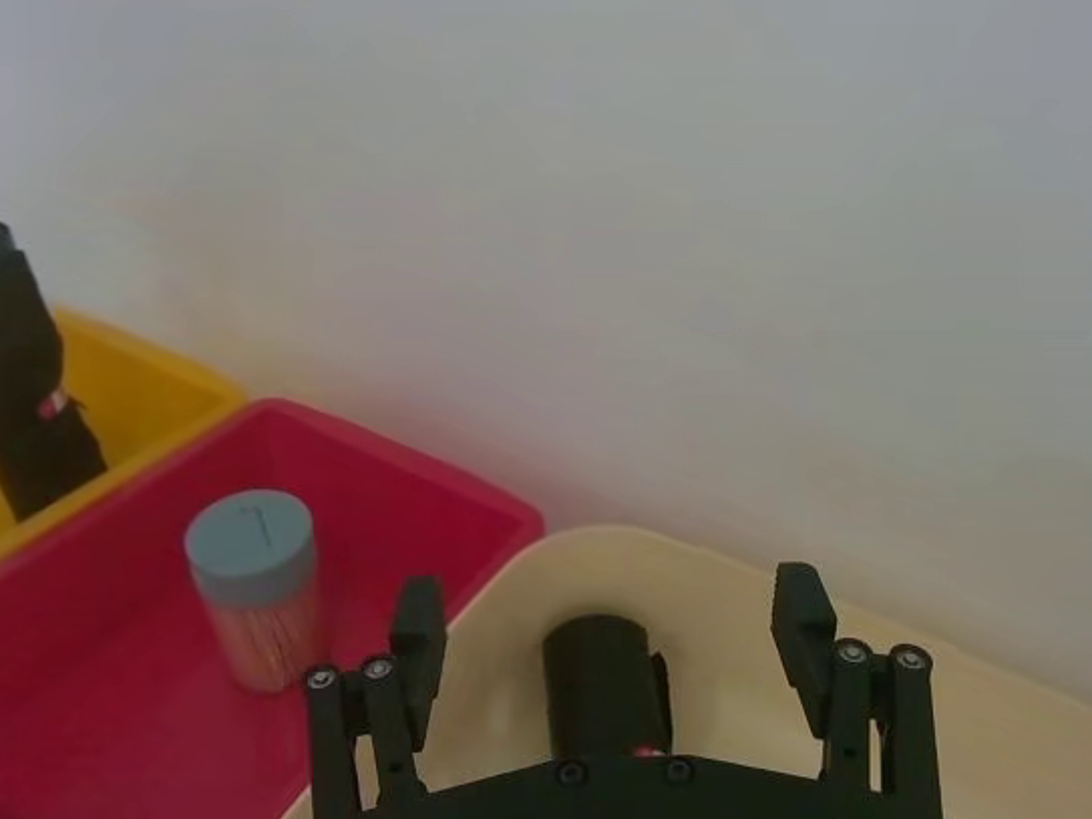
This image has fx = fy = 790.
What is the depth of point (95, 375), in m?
0.46
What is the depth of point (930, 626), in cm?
34.5
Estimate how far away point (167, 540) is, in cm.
37.5
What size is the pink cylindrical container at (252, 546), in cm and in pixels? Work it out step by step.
Physical size ≈ 8.8 cm
Edge pixels: (238, 493), (286, 686)
Size in the image = √((286 - 238)² + (686 - 493)²) = 199 px
